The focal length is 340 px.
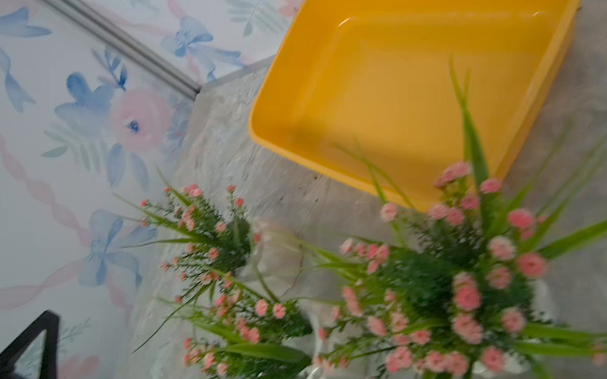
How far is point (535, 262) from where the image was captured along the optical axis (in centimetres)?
14.7

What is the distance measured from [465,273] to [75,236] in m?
0.739

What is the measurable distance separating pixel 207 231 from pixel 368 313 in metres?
0.224

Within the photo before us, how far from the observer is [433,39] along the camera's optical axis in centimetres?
44.1

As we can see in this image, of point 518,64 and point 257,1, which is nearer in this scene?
point 518,64

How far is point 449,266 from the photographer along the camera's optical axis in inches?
7.28

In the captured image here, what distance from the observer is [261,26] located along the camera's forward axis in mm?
600

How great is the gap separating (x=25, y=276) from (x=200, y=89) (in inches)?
19.36

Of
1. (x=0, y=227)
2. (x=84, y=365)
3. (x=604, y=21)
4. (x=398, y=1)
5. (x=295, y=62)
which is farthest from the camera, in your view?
(x=84, y=365)

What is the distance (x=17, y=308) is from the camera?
0.621 m

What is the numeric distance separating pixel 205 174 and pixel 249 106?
158 mm

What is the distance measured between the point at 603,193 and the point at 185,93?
79.6cm

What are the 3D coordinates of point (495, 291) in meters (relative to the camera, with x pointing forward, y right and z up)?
(0.163, 0.096, -0.048)

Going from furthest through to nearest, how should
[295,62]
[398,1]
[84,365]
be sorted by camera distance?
[84,365], [295,62], [398,1]

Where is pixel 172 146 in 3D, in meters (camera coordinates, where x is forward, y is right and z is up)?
(0.821, -0.300, 0.091)

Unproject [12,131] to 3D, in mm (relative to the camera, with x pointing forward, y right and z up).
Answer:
(634, -504, 92)

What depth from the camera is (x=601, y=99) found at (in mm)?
294

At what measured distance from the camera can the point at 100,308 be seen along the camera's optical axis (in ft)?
2.323

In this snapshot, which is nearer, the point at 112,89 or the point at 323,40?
the point at 323,40

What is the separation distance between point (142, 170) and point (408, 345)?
0.727m

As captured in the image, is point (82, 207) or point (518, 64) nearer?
point (518, 64)

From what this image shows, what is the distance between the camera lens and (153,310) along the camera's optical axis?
67.0 cm

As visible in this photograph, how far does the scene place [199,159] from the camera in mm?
759
